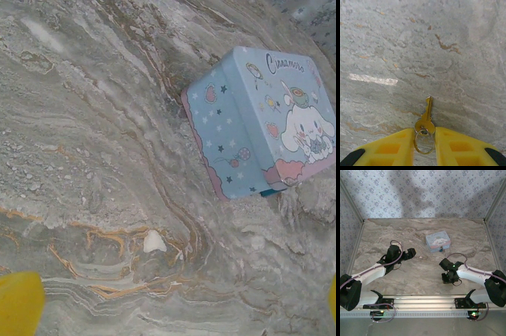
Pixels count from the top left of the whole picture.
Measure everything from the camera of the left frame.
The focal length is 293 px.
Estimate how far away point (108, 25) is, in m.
0.263
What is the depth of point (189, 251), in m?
0.252
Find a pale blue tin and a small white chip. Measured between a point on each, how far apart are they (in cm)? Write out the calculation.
Pale blue tin: at (266, 119), depth ≈ 24.6 cm
Small white chip: at (154, 240), depth ≈ 23.2 cm
Difference in the image plane ≈ 13.6 cm
Depth difference = 24.6 − 23.2 = 1.4 cm
Straight-line distance = √(difference in the image plane² + depth difference²) = √(13.6² + 1.4²) = 13.7 cm
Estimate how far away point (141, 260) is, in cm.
22.0
